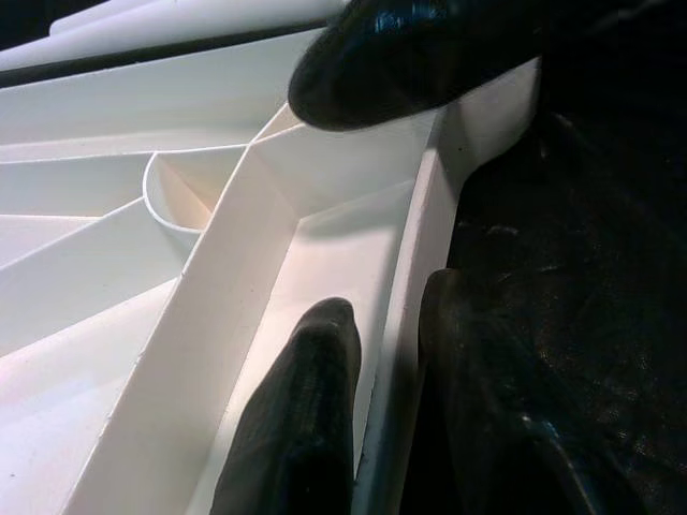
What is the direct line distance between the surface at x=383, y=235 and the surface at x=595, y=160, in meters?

0.062 m

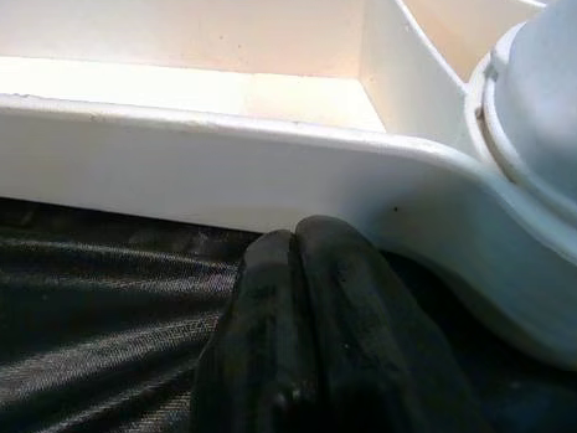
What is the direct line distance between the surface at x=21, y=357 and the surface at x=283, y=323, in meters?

0.074 m

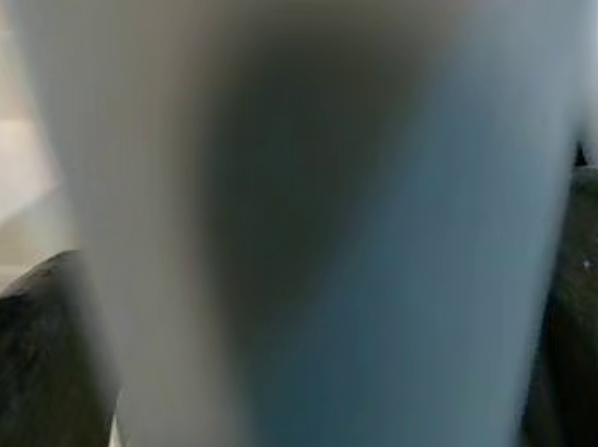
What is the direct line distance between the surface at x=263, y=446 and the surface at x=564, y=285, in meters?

0.034 m

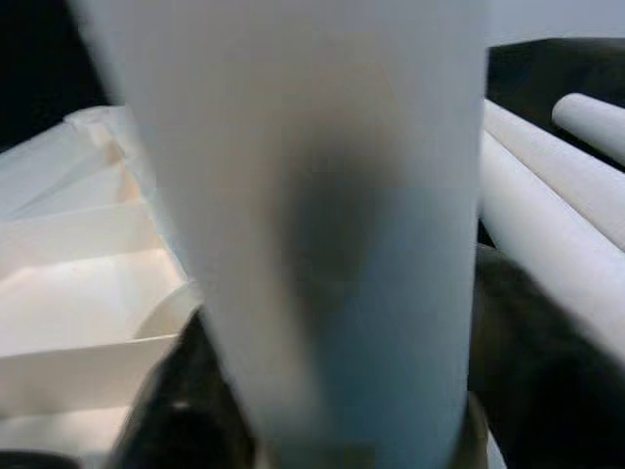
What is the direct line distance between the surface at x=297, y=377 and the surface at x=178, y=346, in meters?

0.021 m

